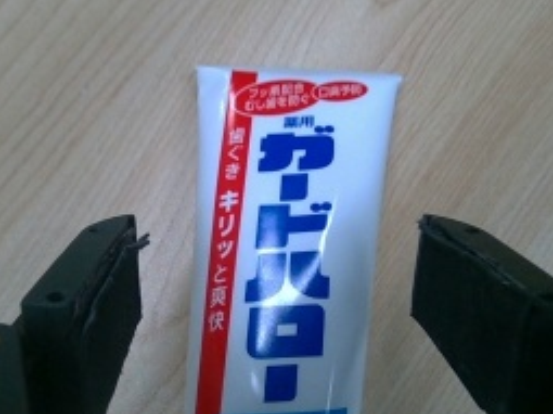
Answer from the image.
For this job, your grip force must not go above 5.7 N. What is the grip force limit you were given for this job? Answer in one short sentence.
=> The grip force limit is 5.7 N.
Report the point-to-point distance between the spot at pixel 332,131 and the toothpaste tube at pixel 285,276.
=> 0.043 m
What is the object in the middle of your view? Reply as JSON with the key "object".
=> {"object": "toothpaste tube"}
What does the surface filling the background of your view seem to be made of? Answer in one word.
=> Wood
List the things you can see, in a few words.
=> Toothpaste tube, wood-grain surface, two black gripper fingers
